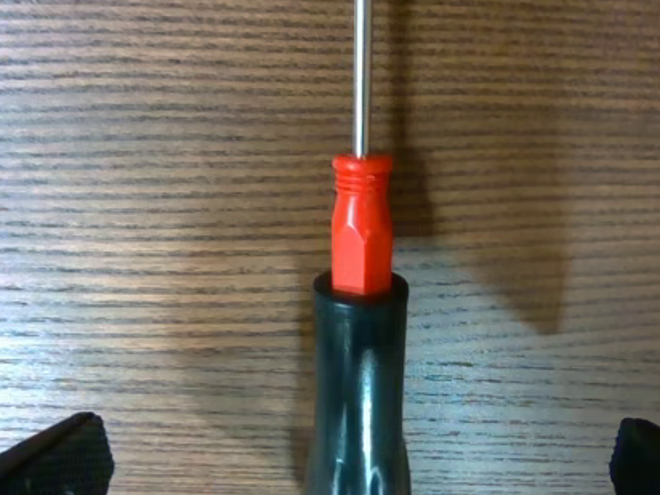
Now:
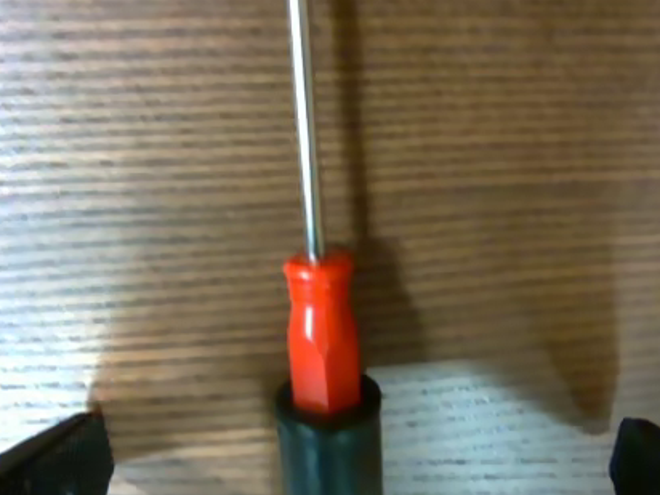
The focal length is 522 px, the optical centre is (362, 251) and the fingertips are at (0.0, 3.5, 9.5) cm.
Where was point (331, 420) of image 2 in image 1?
[366, 301]
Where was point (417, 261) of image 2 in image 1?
[444, 172]
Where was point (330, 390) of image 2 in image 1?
[367, 274]
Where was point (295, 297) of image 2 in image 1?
[341, 187]
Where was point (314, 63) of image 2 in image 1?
out of view
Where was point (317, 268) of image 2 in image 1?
[364, 160]
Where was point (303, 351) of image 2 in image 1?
[345, 237]
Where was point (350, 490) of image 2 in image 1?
[376, 367]
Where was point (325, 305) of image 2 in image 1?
[369, 195]
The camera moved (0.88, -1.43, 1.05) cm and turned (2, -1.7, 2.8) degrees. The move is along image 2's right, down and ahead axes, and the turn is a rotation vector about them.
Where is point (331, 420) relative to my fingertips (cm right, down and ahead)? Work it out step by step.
Same point in image 1: (366, 301)
Lens distortion: small
Corrected for the turn = (366, 301) rotated by (-2, 1.7, -2.8) degrees = (384, 319)
Disparity in y = 319 - 420 = -101 px
Pixels from centre = 319 - 251 = 68 px
Depth = (focal length * move down - pixels from centre * move ahead) / disparity = (522 * (-1.43) - 68 * 1.05) / (-101) = (-746.46 - 71.4) / (-101) = -817.86 / (-101) = 8.1 cm
Right of the camera = (x - centre x) * depth / focal length = (331 - 362) * 8.1 / 522 = -0.5 cm
Down from the camera = (y - centre y) * depth / focal length = (420 - 251) * 8.1 / 522 = 2.6 cm
From the fingertips = (right, down, depth) - fingertips = (-0.5, 2.6, 8.1) - (0.0, 3.5, 9.5) = (-0.5, -0.9, -1.4) cm
Between the fingers? maybe
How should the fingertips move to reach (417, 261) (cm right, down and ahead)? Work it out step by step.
Same point in image 1: (444, 172)
Lens distortion: small
Corrected for the turn = (444, 172) rotated by (-2, 1.7, -2.8) degrees = (456, 186)
Disparity in y = 186 - 261 = -75 px
Pixels from centre = 186 - 251 = -65 px
Depth = (focal length * move down - pixels from centre * move ahead) / disparity = (522 * (-1.43) - (-65) * 1.05) / (-75) = (-746.46 - (-68.25)) / (-75) = -678.21 / (-75) = 9.0 cm
Right of the camera = (x - centre x) * depth / focal length = (417 - 362) * 9.0 / 522 = 0.9 cm
Down from the camera = (y - centre y) * depth / focal length = (261 - 251) * 9.0 / 522 = 0.2 cm
From the fingertips = (right, down, depth) - fingertips = (0.9, 0.2, 9.0) - (0.0, 3.5, 9.5) = (0.9, -3.3, -0.5) cm
Between the fingers? no
